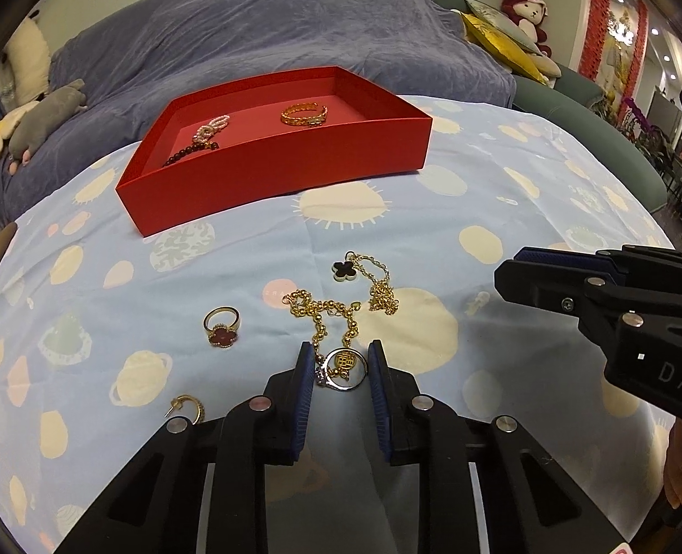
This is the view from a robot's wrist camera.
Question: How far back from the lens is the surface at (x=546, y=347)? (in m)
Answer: about 0.126 meters

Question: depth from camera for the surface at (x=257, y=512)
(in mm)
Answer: about 38 millimeters

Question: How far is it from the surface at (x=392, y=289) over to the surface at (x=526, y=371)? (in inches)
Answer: about 3.5 inches

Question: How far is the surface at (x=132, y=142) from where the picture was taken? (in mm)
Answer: about 556 millimeters

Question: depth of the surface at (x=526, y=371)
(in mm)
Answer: about 118 millimeters

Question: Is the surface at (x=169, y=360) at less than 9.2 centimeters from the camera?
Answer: nope

